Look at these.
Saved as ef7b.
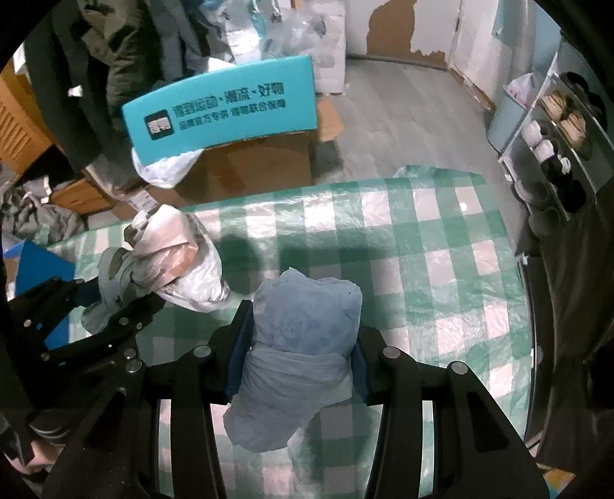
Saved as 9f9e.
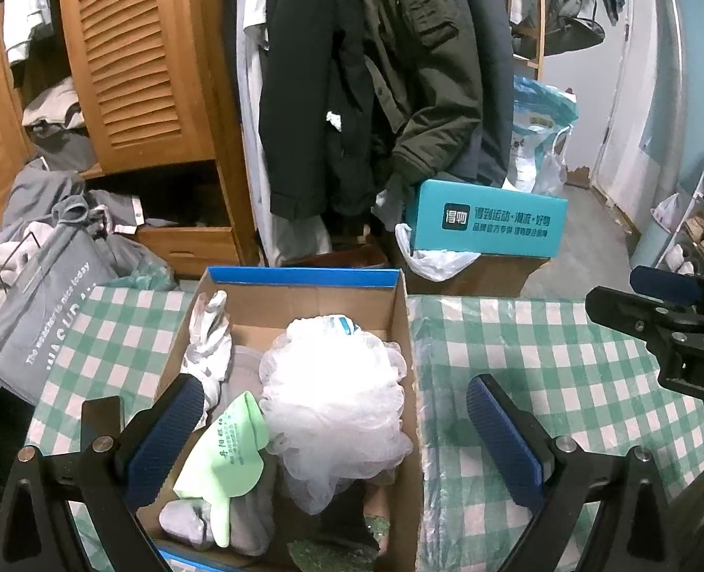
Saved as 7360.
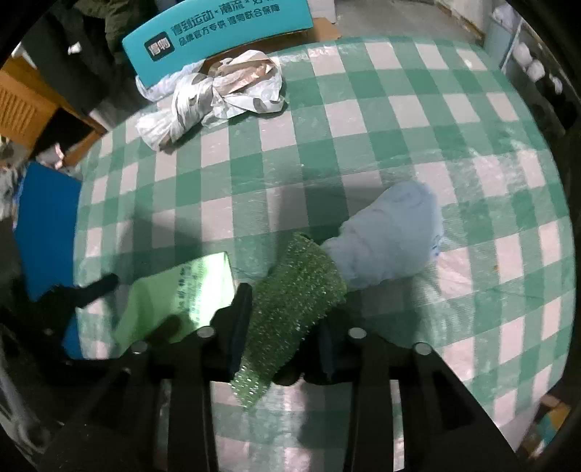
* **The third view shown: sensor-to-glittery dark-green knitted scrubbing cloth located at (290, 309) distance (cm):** 11
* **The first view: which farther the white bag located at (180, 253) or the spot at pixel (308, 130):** spot at pixel (308, 130)
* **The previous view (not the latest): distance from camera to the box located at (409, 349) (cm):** 27
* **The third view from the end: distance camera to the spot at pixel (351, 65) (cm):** 101
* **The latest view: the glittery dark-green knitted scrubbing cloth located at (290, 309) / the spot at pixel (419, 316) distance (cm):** 10
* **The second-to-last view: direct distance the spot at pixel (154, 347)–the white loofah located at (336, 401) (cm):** 32
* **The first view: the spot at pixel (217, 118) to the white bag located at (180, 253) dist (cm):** 31
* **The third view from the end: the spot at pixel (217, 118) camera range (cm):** 33
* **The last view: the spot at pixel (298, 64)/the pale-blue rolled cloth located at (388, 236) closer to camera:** pale-blue rolled cloth located at (388, 236)
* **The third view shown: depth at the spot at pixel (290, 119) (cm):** 18
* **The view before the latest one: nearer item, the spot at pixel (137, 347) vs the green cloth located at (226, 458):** green cloth located at (226, 458)
